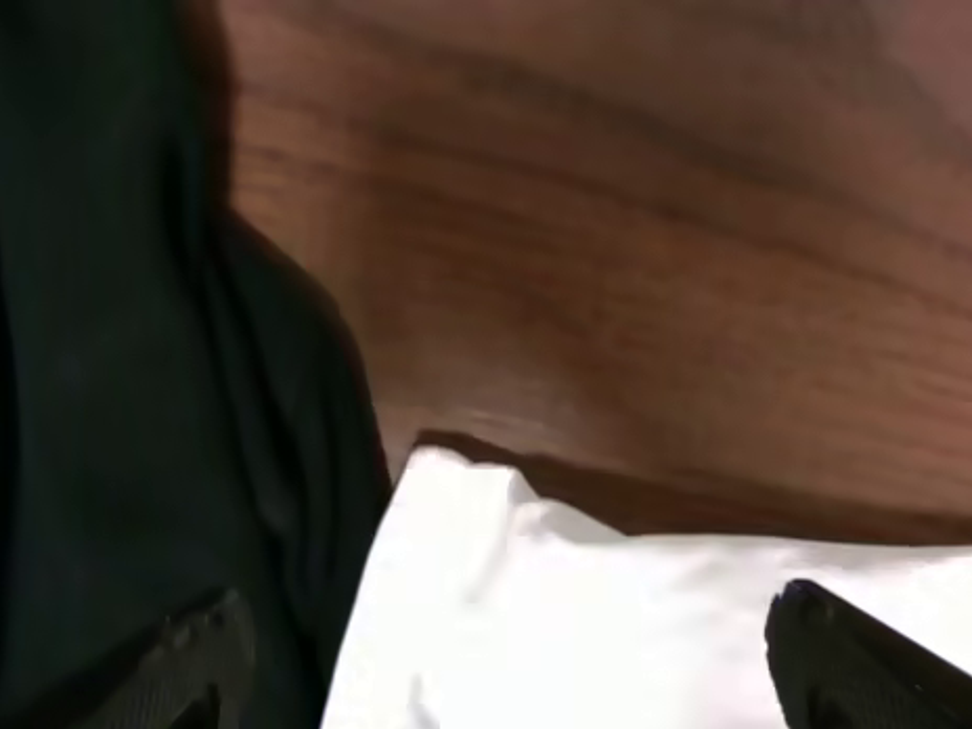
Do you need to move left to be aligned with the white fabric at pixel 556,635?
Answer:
no
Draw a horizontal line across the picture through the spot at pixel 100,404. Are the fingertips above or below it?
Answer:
below
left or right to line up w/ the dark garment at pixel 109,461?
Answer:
left
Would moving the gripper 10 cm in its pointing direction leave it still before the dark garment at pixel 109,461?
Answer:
no
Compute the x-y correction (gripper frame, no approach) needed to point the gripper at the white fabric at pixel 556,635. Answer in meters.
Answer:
0.012 m right and 0.059 m down
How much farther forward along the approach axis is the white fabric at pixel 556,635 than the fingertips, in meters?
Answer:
about 0.052 m
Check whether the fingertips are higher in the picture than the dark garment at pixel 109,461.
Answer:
no
